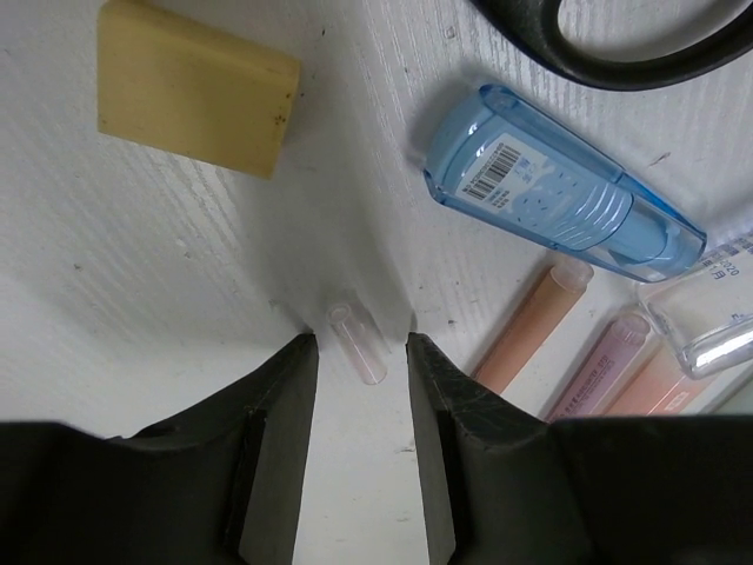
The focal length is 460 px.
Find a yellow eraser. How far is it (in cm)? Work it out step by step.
Location: (194, 86)
Edges: (169, 152), (206, 25)
Span in pixels = sqrt((206 - 169)^2 + (152 - 25)^2) = 132 px
True span ≈ 2.3 cm
Distance from the camera = focal length * true span / span in pixels = 460 * 2.3 / 132 = 8.0 cm
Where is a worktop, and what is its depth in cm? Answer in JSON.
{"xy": [178, 260], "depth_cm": 11.8}
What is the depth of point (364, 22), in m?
0.08
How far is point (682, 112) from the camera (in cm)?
10.2
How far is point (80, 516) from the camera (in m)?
0.04
